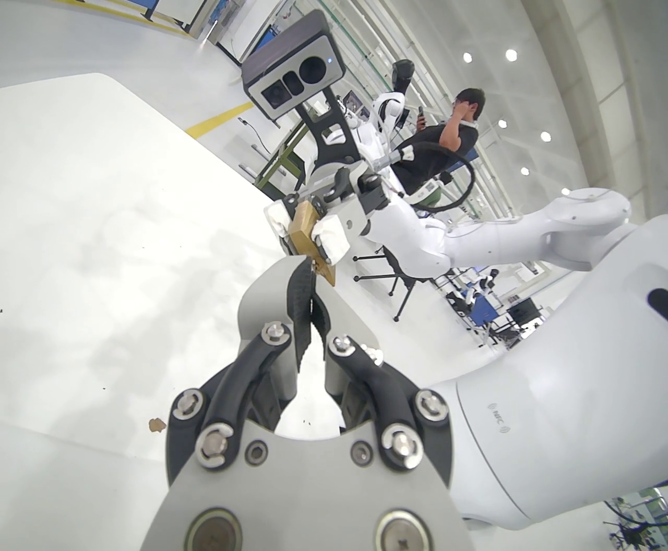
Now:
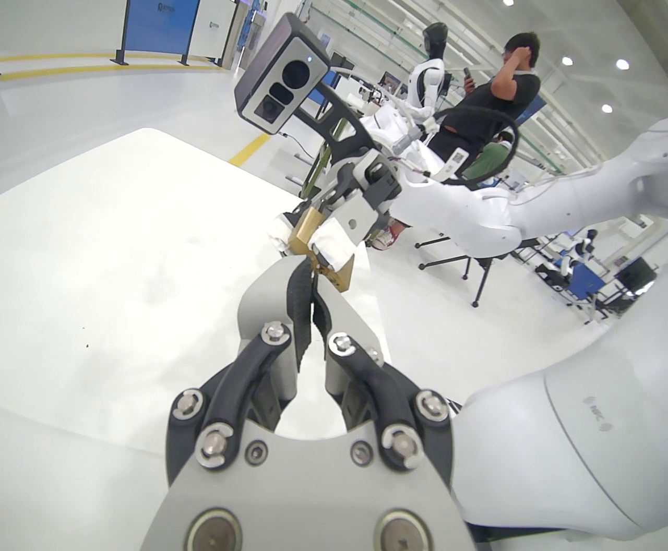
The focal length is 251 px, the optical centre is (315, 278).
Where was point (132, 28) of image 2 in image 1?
out of view
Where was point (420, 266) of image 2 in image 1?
[355, 278]
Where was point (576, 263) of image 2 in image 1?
[478, 295]
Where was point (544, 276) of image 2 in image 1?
[452, 302]
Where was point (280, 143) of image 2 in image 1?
[238, 129]
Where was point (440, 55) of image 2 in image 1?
[403, 90]
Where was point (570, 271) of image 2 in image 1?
[472, 301]
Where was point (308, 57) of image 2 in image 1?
[329, 58]
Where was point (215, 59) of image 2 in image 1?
[183, 24]
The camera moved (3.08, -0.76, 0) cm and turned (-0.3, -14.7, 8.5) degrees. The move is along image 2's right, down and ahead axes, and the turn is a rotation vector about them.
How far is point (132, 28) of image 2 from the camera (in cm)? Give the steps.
In image 1: out of view, so can't triangulate
Estimated depth ≈ 221.3 cm
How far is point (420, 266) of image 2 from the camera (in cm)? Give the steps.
In image 1: (355, 278)
Lens distortion: small
Without the rotation = (355, 278) rotated by (0.3, 14.7, -8.5) degrees = (425, 265)
Disparity in x = 425 - 420 = 5 px, too small to triangulate
Estimated depth ≈ 238.9 cm
